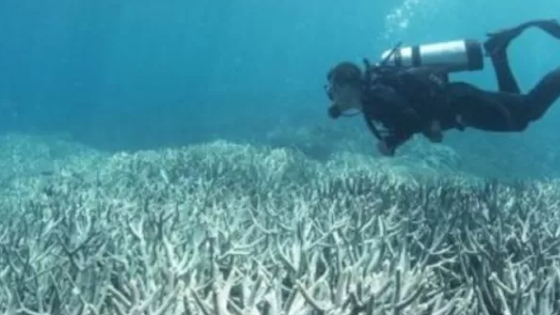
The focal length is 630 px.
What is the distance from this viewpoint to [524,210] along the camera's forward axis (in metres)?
6.73

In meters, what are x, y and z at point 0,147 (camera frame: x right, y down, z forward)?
(-9.85, -0.34, 23.12)

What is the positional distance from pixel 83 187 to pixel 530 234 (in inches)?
262

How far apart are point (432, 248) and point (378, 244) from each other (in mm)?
490

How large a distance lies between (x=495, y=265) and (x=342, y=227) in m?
1.42

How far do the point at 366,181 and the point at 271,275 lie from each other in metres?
5.17

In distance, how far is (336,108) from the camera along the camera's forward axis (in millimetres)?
7367

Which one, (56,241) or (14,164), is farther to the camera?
(14,164)

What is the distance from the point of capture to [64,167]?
14.5 meters

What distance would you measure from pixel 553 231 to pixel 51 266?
418 cm

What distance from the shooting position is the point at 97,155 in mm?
18018

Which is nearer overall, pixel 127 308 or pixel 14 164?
pixel 127 308

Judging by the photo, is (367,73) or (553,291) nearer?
(553,291)

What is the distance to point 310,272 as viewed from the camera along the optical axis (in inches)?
155

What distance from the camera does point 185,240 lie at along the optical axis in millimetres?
5109

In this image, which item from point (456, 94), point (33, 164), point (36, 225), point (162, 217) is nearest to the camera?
point (162, 217)

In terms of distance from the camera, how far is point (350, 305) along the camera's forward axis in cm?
299

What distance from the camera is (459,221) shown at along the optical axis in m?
5.65

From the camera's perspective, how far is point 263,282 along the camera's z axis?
11.8 feet

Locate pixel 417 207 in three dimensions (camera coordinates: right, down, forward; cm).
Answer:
(140, 51, 629)

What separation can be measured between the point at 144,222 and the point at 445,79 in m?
4.14

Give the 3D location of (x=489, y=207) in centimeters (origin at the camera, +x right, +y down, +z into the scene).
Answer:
(222, 54, 649)

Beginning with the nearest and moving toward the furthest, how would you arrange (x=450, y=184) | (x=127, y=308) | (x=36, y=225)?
(x=127, y=308), (x=36, y=225), (x=450, y=184)
